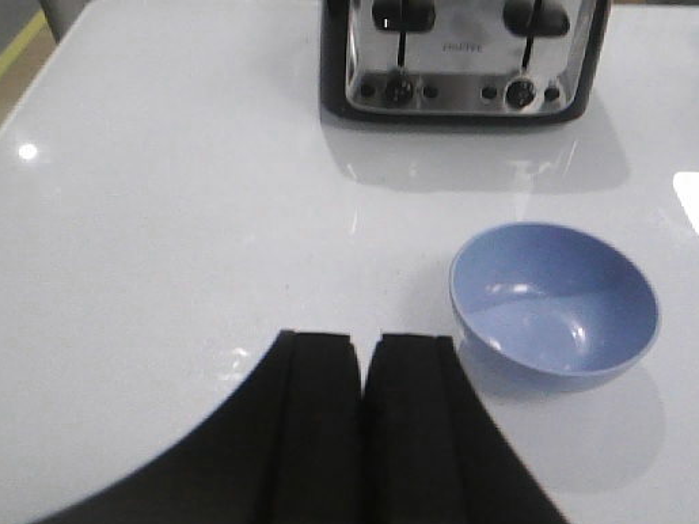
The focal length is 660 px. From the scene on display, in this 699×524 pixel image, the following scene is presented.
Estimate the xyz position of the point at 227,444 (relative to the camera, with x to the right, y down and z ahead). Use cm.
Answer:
(-1.5, 2.2, 8.3)

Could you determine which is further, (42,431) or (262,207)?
(262,207)

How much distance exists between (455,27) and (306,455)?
559 mm

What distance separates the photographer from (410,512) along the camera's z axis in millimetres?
75

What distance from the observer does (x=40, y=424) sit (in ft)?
1.41

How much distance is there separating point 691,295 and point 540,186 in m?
0.16

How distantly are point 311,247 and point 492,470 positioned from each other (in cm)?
46.2

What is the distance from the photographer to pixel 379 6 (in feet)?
1.88

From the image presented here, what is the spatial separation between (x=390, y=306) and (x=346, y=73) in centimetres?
24.4

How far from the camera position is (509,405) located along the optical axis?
43.9 centimetres

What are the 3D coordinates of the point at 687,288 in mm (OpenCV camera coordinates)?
(260, 20, 511)

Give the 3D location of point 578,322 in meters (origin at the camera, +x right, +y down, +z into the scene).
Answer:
(0.165, 0.043, 0.480)

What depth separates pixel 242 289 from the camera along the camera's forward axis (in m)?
0.51

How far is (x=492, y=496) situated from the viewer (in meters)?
0.08

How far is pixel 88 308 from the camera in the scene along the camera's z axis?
497 millimetres

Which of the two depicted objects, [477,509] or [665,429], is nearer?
[477,509]

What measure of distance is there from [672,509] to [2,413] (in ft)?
1.35

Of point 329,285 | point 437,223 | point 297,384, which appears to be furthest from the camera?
point 437,223

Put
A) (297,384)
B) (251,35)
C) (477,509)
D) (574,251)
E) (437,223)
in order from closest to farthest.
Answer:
(477,509) → (297,384) → (574,251) → (437,223) → (251,35)

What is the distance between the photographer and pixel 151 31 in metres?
0.80

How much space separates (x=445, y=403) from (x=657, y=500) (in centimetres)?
36.2

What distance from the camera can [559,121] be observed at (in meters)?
0.64

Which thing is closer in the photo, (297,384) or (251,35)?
(297,384)
